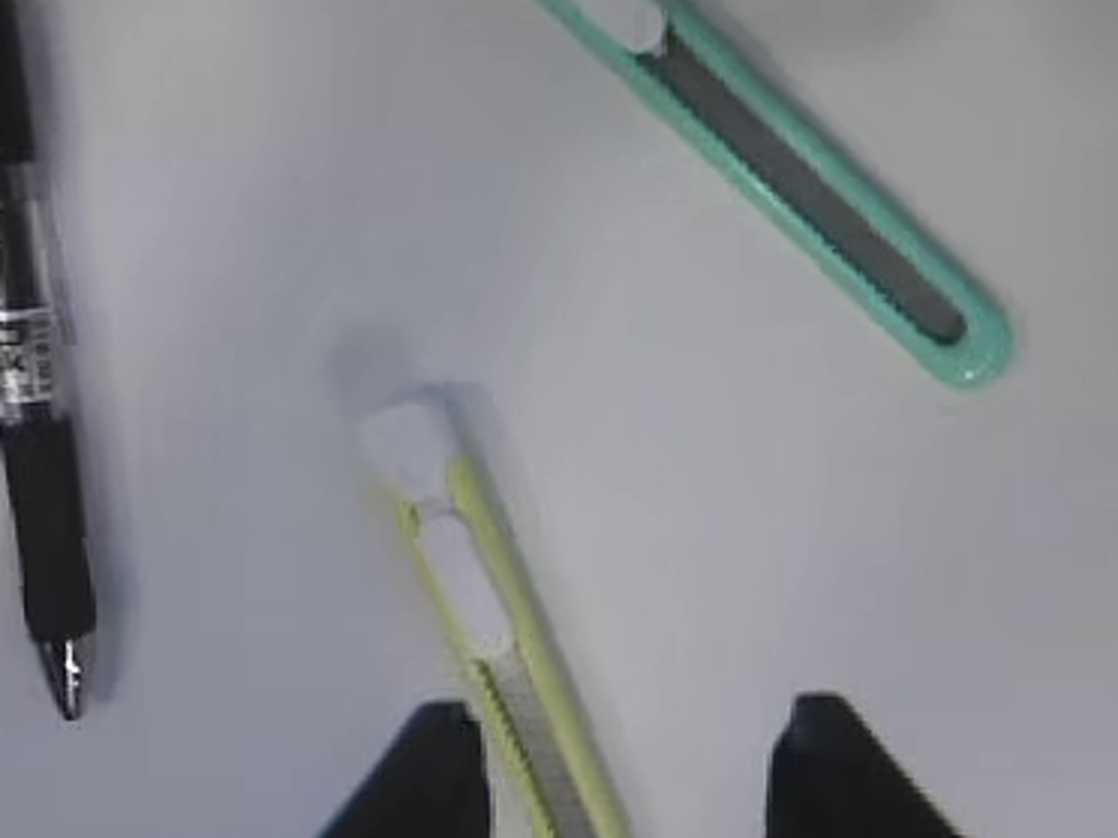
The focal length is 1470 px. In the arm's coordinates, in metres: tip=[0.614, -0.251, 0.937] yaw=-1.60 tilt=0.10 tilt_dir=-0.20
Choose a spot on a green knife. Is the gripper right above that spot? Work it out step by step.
Green knife: at (719, 91)
Where the gripper would land: (589, 321)
Gap right in the image ~ 0.021 m
Gap up in the image ~ 0.040 m
Image right, in the arm's axes = (cos(yaw), sin(yaw)) = (cos(-1.60), sin(-1.60)) = (-0.029, -1.000)
Image up, in the arm's axes = (-sin(yaw), cos(yaw)) = (1.000, -0.029)
Move = gap right * image right + gap up * image up = 0.021 * (-0.029, -1.000) + 0.040 * (1.000, -0.029) = (0.039, -0.022) m
Target = tip + move = (0.614, -0.251) + (0.039, -0.022) = (0.653, -0.273) m
Distance to move = sqrt(0.039**2 + (-0.022)**2) = 0.045 m
Lined up (within 0.02 m)? 0.045 >= 0.02, so no
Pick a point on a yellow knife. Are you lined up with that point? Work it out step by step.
Yellow knife: at (515, 701)
Where the gripper would land: (589, 321)
Gap right in the image ~ -0.014 m
Gap up in the image ~ -0.065 m
Image right, in the arm's axes = (cos(yaw), sin(yaw)) = (cos(-1.60), sin(-1.60)) = (-0.029, -1.000)
Image up, in the arm's axes = (-sin(yaw), cos(yaw)) = (1.000, -0.029)
Move = gap right * image right + gap up * image up = -0.014 * (-0.029, -1.000) + (-0.065) * (1.000, -0.029) = (-0.065, 0.016) m
Target = tip + move = (0.614, -0.251) + (-0.065, 0.016) = (0.549, -0.235) m
Distance to move = sqrt((-0.065)**2 + 0.016**2) = 0.067 m
Lined up (within 0.02 m)? 0.067 >= 0.02, so no
